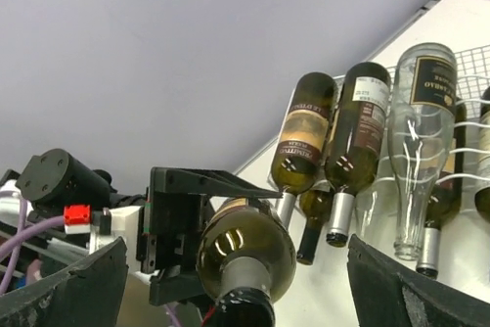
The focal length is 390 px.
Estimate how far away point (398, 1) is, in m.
0.857
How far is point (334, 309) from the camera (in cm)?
60.5
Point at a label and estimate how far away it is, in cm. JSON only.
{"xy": [433, 86], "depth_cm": 49.0}
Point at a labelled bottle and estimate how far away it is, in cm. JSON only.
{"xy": [307, 118], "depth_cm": 59.7}
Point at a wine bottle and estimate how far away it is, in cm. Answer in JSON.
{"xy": [351, 164], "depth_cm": 52.0}
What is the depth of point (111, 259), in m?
0.131
